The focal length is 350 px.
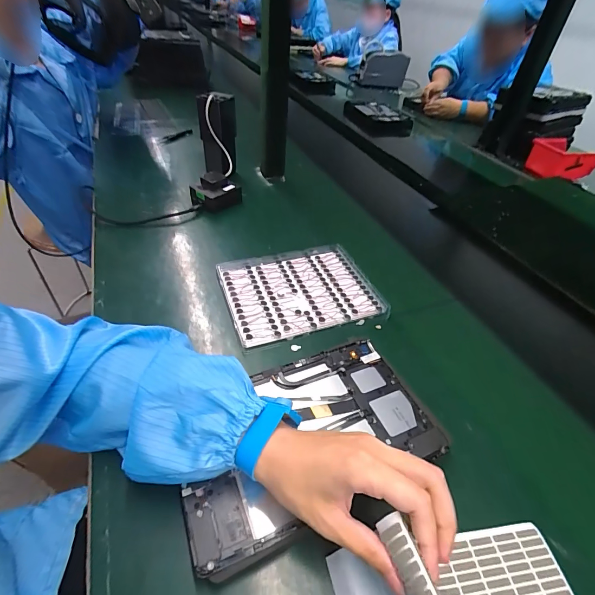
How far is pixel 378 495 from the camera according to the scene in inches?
8.80

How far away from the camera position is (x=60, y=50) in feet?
2.756

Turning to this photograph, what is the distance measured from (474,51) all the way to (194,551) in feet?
5.053

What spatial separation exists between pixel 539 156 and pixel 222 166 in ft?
2.614

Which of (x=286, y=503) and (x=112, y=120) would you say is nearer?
(x=286, y=503)

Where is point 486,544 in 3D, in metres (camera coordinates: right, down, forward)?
(0.162, 0.211, 0.297)

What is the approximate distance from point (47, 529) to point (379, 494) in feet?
1.394

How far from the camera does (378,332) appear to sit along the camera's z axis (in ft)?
1.537

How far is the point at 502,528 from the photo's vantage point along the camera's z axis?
0.307 metres

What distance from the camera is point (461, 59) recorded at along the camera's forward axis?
1219 millimetres

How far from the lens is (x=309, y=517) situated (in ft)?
0.793

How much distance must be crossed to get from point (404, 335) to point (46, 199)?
93.1 centimetres

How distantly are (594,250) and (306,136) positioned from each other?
0.825 m

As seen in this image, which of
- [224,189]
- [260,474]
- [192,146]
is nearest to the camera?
[260,474]

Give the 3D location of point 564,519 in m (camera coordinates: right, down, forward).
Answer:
(0.245, 0.203, 0.319)

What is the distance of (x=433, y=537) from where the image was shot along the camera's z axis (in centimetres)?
21.2

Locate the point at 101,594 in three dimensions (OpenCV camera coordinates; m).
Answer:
(-0.145, 0.219, 0.257)

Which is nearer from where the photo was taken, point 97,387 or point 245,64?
point 97,387

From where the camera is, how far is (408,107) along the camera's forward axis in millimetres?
1309

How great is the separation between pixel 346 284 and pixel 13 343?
0.394 m

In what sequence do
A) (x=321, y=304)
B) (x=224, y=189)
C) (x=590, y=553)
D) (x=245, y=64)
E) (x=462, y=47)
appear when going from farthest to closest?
1. (x=245, y=64)
2. (x=462, y=47)
3. (x=224, y=189)
4. (x=321, y=304)
5. (x=590, y=553)

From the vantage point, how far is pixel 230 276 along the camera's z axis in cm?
52.2

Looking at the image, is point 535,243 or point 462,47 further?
point 462,47
